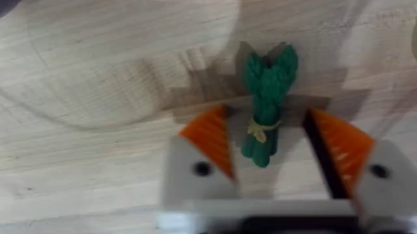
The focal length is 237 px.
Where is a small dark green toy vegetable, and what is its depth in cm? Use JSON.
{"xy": [266, 111], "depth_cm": 16.6}
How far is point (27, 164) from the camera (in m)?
0.21
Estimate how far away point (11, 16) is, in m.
0.15
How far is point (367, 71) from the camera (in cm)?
16.9
